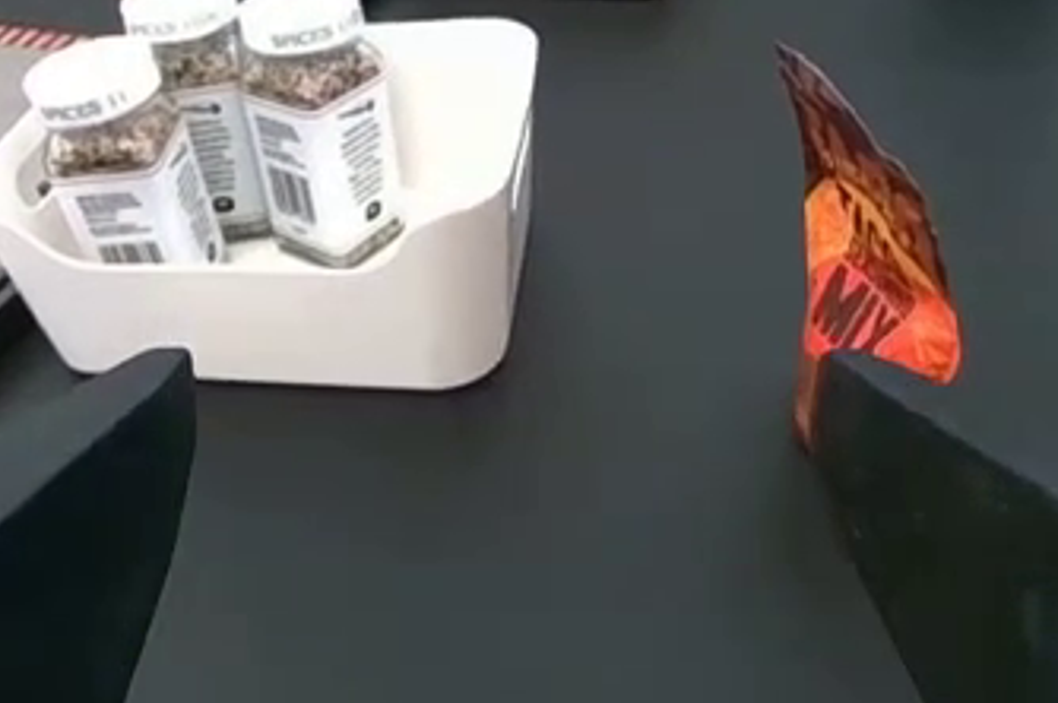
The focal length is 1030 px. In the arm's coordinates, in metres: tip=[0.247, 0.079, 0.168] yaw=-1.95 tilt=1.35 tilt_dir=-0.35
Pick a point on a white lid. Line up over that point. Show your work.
White lid: at (305, 17)
Spot straight below the gripper: below the picture
Gap right in the picture: about -0.056 m
Gap up in the picture: about 0.270 m
Picture right, in the arm's axes = (cos(yaw), sin(yaw)) = (cos(-1.95), sin(-1.95)) = (-0.370, -0.929)
Picture up, in the arm's axes = (-sin(yaw), cos(yaw)) = (0.929, -0.370)
Move = gap right * picture right + gap up * picture up = -0.056 * (-0.370, -0.929) + 0.270 * (0.929, -0.370) = (0.272, -0.048) m
Goal = tip + move = (0.247, 0.079) + (0.272, -0.048) = (0.519, 0.031) m
Length of the move = sqrt(0.272^2 + (-0.048)^2) = 0.276 m
Lined up to begin with (within 0.02 m)? 0.276 >= 0.02, so no
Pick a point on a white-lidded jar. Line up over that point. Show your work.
White-lidded jar: at (128, 188)
Spot straight below the gripper: below the picture
Gap right in the picture: about -0.123 m
Gap up in the picture: about 0.230 m
Picture right, in the arm's axes = (cos(yaw), sin(yaw)) = (cos(-1.95), sin(-1.95)) = (-0.370, -0.929)
Picture up, in the arm's axes = (-sin(yaw), cos(yaw)) = (0.929, -0.370)
Move = gap right * picture right + gap up * picture up = -0.123 * (-0.370, -0.929) + 0.230 * (0.929, -0.370) = (0.259, 0.029) m
Goal = tip + move = (0.247, 0.079) + (0.259, 0.029) = (0.506, 0.108) m
Length of the move = sqrt(0.259^2 + 0.029^2) = 0.261 m
Lined up to begin with (within 0.02 m)? 0.261 >= 0.02, so no
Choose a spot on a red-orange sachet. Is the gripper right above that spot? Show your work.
Red-orange sachet: at (882, 311)
Spot straight below the gripper: below the picture
Gap right in the picture: about 0.108 m
Gap up in the picture: about 0.146 m
Picture right, in the arm's axes = (cos(yaw), sin(yaw)) = (cos(-1.95), sin(-1.95)) = (-0.370, -0.929)
Picture up, in the arm's axes = (-sin(yaw), cos(yaw)) = (0.929, -0.370)
Move = gap right * picture right + gap up * picture up = 0.108 * (-0.370, -0.929) + 0.146 * (0.929, -0.370) = (0.096, -0.154) m
Goal = tip + move = (0.247, 0.079) + (0.096, -0.154) = (0.343, -0.075) m
Length of the move = sqrt(0.096^2 + (-0.154)^2) = 0.181 m
Lined up (within 0.02 m)? 0.181 >= 0.02, so no
